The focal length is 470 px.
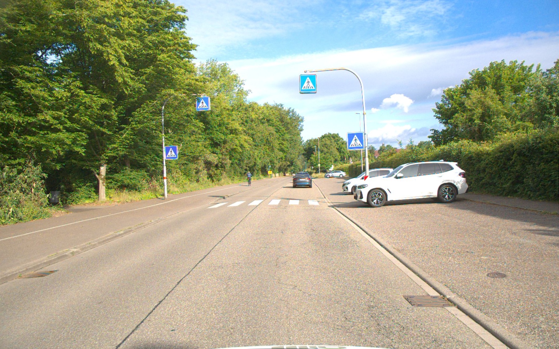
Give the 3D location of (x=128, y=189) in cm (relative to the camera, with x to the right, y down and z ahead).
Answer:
(-951, 105, 2879)

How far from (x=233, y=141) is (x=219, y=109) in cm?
1198

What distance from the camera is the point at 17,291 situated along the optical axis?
735 cm

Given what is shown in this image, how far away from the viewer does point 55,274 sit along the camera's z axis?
8600mm

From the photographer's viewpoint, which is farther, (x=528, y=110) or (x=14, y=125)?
(x=528, y=110)

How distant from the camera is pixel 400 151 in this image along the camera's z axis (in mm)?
42380

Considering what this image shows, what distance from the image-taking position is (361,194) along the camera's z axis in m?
19.5

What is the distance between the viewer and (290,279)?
7.02 metres

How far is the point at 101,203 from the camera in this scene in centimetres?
2553

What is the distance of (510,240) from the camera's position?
9627 mm

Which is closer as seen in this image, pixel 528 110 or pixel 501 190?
pixel 501 190

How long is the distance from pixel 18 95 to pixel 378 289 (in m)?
18.9

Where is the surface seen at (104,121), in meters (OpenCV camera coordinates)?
(-9.86, -2.65, 25.81)

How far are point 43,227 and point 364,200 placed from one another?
11945 mm

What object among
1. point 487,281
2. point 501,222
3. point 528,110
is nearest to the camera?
point 487,281

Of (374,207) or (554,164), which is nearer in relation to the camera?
(554,164)

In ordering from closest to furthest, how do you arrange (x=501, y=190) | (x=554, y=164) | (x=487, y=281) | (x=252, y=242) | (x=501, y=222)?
(x=487, y=281) < (x=252, y=242) < (x=501, y=222) < (x=554, y=164) < (x=501, y=190)

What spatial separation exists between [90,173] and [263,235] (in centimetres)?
2121

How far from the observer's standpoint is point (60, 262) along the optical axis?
9.52 meters

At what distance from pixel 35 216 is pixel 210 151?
38.2 metres

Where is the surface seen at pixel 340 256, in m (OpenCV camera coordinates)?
(1.08, 1.54, 8.97)

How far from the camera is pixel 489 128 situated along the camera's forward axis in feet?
88.4

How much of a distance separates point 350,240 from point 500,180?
1169cm
